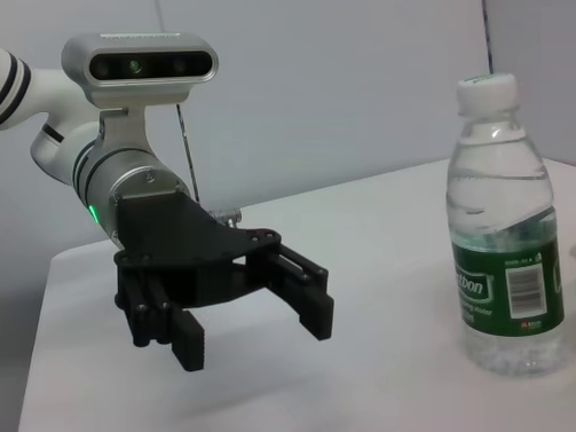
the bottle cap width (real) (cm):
2.1
